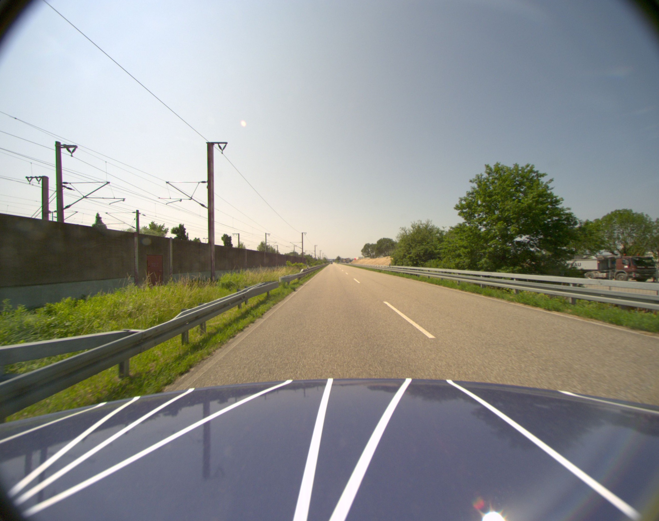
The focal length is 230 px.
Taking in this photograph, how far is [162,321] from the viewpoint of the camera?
21.6 feet

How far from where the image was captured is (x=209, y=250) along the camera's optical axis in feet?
61.2

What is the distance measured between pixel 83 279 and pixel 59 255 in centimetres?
120

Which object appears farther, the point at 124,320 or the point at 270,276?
the point at 270,276

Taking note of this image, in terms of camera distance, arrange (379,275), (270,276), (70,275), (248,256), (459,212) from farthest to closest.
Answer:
1. (248,256)
2. (379,275)
3. (270,276)
4. (459,212)
5. (70,275)

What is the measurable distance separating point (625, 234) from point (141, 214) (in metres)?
74.1

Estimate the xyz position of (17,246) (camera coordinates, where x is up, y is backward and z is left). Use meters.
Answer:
(0.51, -7.28, 9.85)

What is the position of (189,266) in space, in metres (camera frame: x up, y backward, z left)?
(-0.25, -15.96, 9.73)

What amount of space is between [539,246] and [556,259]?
260 cm

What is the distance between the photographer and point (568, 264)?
1500cm

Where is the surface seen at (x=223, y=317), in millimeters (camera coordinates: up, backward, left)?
(-1382, -5874, 2725)

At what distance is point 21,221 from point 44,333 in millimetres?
5120

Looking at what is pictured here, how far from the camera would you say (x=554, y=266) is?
15.1m

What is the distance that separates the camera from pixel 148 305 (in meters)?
6.78

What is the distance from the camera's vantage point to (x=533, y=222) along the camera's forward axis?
13.3 m

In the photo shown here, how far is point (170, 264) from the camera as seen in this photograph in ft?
45.9

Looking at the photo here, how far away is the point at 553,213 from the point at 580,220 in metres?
1.66

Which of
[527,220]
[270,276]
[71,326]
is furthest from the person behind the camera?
[270,276]

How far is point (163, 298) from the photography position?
24.6 ft

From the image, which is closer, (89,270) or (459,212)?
(89,270)

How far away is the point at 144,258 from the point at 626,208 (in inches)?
2736

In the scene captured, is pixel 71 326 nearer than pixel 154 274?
Yes

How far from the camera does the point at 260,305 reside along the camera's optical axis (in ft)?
30.0
